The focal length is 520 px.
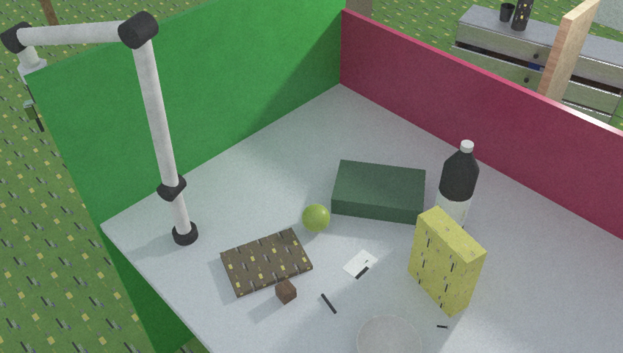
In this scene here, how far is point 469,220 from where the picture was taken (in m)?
1.47

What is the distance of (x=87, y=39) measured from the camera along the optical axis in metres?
1.04

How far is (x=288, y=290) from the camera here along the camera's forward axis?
1.27 m

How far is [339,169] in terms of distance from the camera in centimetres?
154.4

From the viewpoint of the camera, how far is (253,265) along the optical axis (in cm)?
135.5

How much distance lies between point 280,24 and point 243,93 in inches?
9.47

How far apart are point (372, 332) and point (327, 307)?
0.13 metres

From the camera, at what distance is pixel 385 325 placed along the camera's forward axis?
4.027 feet

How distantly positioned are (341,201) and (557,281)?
591 millimetres

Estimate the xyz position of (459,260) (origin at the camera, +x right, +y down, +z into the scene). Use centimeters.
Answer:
(32.0, 18.2, 112.2)

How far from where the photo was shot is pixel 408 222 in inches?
57.55

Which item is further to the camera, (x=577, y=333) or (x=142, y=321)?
(x=142, y=321)

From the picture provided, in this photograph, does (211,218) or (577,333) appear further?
(211,218)

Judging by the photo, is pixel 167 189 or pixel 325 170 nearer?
pixel 167 189

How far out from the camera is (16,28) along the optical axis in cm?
115.6

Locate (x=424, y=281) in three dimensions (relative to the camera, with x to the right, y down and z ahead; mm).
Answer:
(281, 261, 1295)

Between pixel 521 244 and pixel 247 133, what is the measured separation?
0.92 meters
